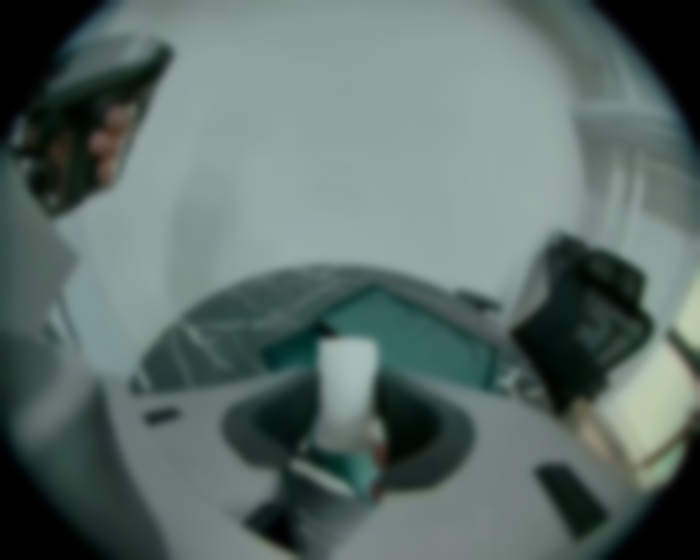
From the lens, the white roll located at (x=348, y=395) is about 8.1 centimeters away.
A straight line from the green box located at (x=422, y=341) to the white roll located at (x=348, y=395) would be 15.5 centimeters long.
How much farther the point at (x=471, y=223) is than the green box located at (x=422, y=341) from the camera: 48.1 centimeters.
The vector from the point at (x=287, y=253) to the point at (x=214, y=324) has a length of 44.9 centimeters.
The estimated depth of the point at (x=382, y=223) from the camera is 65.1 centimeters.
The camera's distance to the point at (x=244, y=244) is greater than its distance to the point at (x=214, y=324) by 35.3 centimeters.
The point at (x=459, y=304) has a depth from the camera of 41.2 centimeters.
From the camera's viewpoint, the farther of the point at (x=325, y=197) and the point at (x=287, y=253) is the point at (x=287, y=253).
